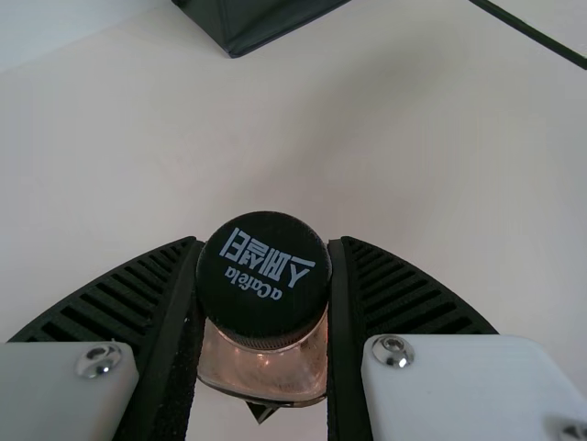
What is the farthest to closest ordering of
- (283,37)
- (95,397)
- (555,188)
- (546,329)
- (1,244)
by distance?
(283,37) > (555,188) > (1,244) > (546,329) > (95,397)

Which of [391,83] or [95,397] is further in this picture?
[391,83]

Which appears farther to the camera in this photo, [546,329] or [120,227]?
[120,227]

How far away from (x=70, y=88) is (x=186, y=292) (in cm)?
36.9

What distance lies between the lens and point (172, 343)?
0.08m

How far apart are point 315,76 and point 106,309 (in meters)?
0.34

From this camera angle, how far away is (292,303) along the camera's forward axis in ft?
0.32

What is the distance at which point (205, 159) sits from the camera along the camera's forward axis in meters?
0.32

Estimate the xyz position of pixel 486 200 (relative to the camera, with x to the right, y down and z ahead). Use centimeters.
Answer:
(16.4, -1.2, 30.3)

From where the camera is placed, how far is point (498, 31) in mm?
402

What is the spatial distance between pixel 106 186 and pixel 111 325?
265 mm

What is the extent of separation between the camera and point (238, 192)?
30.8 cm

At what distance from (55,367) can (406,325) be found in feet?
0.24

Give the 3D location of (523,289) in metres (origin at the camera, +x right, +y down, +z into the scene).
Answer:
(0.173, 0.056, 0.267)

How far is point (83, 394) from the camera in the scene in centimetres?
6.1

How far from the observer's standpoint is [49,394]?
0.06 metres

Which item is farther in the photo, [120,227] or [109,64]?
[109,64]

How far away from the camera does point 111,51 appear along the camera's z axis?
0.39 m

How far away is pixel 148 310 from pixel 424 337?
0.211 ft

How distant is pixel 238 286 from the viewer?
101 millimetres

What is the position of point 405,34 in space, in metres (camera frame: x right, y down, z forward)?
(0.127, -0.204, 0.402)

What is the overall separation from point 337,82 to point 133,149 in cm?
21.2

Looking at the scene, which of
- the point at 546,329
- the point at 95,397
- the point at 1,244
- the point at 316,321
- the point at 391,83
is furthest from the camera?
the point at 391,83
